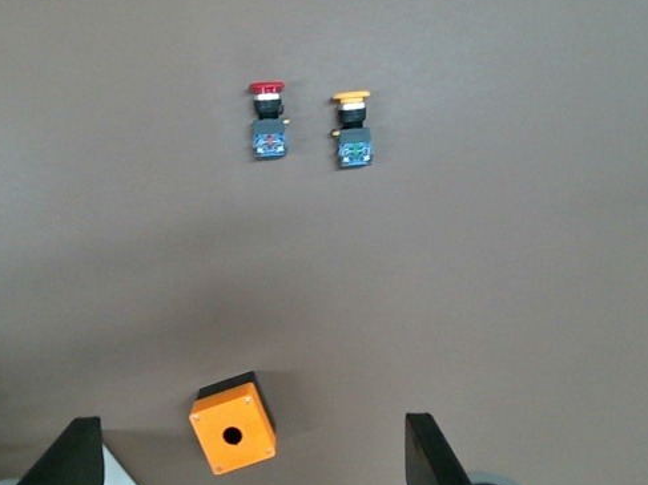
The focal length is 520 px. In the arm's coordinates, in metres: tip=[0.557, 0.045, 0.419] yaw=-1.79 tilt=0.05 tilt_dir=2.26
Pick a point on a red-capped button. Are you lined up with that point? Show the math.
Red-capped button: at (260, 88)
Spot straight below the gripper: (286, 232)
Error right in the picture ≈ -0.025 m
Error up in the picture ≈ 0.155 m
Picture right, in the arm's axes = (cos(yaw), sin(yaw)) = (cos(-1.79), sin(-1.79)) = (-0.217, -0.976)
Picture up, in the arm's axes = (-sin(yaw), cos(yaw)) = (0.976, -0.217)
Move = error right × picture right + error up × picture up = -0.025 × (-0.217, -0.976) + 0.155 × (0.976, -0.217) = (0.157, -0.009) m
New position = tip + move = (0.557, 0.045) + (0.157, -0.009) = (0.714, 0.036) m
Length of the move = √(0.157² + (-0.009)²) = 0.157 m
Lined up (within 0.02 m)? 0.157 ≥ 0.02, so no
